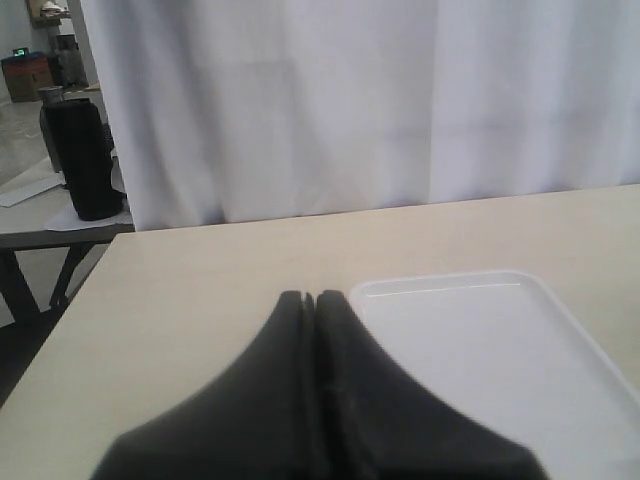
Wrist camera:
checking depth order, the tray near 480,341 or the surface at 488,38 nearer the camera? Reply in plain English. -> The tray near 480,341 is in front.
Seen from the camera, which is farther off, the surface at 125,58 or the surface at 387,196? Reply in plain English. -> The surface at 387,196 is farther.
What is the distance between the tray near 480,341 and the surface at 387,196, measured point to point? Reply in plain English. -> Estimated: 327 millimetres.
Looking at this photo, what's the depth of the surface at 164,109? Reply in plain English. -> Roughly 658 millimetres.
